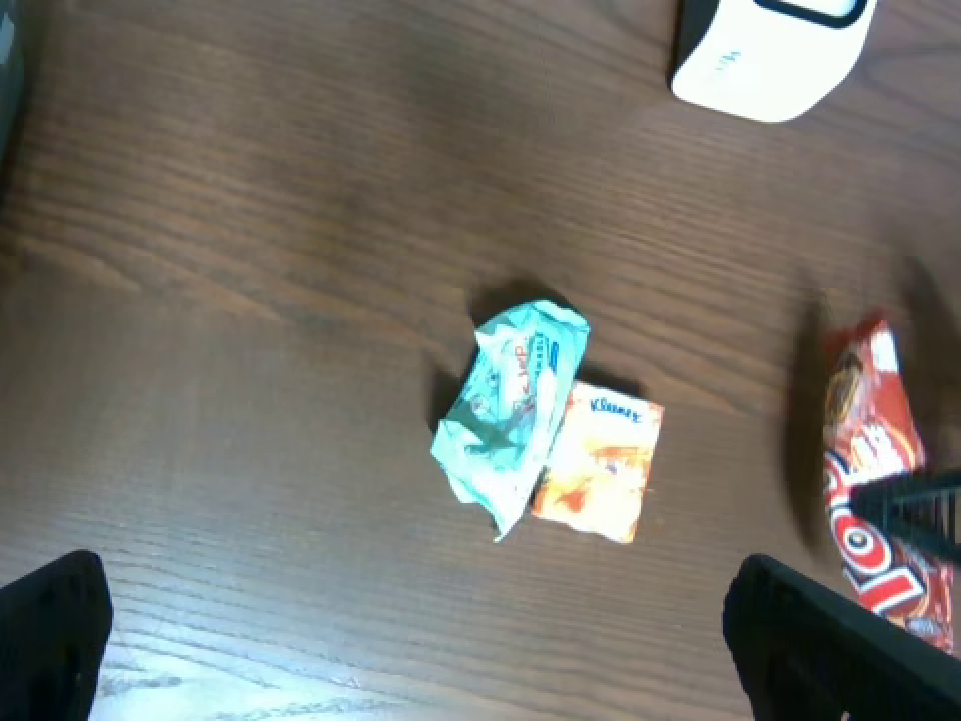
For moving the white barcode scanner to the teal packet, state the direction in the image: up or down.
Down
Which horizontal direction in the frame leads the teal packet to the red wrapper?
Right
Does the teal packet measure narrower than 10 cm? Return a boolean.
True
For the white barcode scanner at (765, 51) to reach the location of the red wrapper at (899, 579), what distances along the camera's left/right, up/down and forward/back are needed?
5.1 cm right, then 27.3 cm down, then 2.8 cm back
